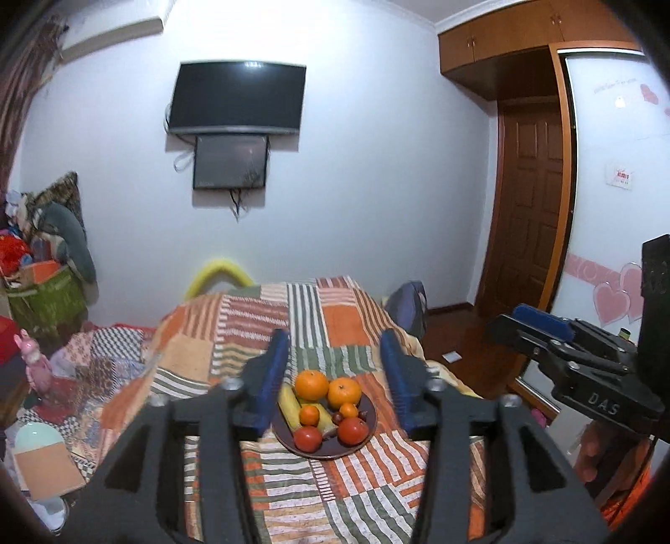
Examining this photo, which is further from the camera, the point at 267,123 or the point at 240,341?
the point at 267,123

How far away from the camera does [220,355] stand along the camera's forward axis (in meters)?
0.539

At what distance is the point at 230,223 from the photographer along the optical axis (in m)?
1.337

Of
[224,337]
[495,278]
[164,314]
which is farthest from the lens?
[495,278]

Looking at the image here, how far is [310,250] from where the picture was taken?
156.3cm

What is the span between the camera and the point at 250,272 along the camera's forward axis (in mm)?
1467

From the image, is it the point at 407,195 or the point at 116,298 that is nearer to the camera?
the point at 116,298

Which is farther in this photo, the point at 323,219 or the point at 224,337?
the point at 323,219

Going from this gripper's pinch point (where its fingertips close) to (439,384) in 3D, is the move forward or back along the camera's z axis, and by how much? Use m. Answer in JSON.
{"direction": "back", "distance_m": 0.057}

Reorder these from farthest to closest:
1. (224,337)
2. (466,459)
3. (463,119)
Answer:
(463,119)
(224,337)
(466,459)

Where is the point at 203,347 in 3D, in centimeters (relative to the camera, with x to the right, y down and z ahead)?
(-32.0, 18.5, 54.3)

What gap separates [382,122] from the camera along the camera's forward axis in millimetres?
1461

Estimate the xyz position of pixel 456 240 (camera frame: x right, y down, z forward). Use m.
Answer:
(1.024, -0.254, 2.007)

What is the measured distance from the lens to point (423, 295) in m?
1.682

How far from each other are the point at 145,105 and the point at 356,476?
176.4 centimetres

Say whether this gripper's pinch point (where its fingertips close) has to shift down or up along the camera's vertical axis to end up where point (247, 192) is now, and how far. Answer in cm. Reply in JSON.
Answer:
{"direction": "up", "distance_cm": 46.6}

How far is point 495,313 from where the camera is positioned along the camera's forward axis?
78.10 inches

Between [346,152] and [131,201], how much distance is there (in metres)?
1.308

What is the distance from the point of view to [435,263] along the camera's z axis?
1.988 metres

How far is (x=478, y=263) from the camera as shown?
2154 millimetres

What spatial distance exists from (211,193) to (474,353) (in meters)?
2.038

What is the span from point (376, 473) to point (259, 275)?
133.3 cm

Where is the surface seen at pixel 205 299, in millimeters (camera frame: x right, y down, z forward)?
(-382, 85, 682)

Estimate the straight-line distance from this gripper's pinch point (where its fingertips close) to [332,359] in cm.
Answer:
52.1

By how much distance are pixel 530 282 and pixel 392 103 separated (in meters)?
1.706

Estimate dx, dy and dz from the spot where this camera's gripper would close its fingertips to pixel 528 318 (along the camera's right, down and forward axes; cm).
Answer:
(15.8, 0.5, 3.5)

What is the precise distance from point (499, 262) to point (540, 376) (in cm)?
118.6
